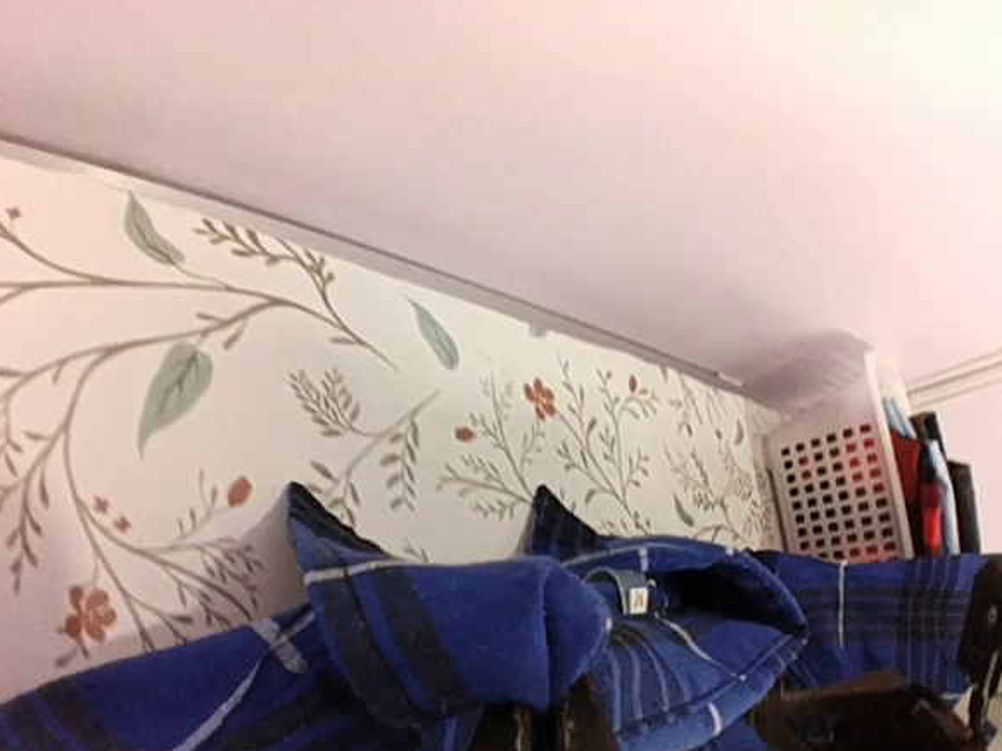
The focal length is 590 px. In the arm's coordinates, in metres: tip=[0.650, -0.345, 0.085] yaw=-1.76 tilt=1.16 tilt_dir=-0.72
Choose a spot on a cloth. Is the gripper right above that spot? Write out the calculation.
Cloth: pixel (391, 703)
Where the gripper would land: (339, 669)
Offset right in the picture ≈ -0.019 m (measured in the arm's xy plane; from this camera angle, the point appears right of the landing spot)
Offset up in the picture ≈ -0.004 m
Picture right, in the arm's axes = (cos(yaw), sin(yaw)) = (cos(-1.76), sin(-1.76)) = (-0.188, -0.982)
Picture up, in the arm's axes = (-sin(yaw), cos(yaw)) = (0.982, -0.188)
Move = offset right * picture right + offset up * picture up = -0.019 * (-0.188, -0.982) + (-0.004) * (0.982, -0.188) = (0.000, 0.019) m
Goal = tip + move = (0.650, -0.345) + (0.000, 0.019) = (0.650, -0.326) m
Length of the move = sqrt(0.000^2 + 0.019^2) = 0.019 m
Lined up (within 0.02 m)? 0.019 < 0.02, so yes
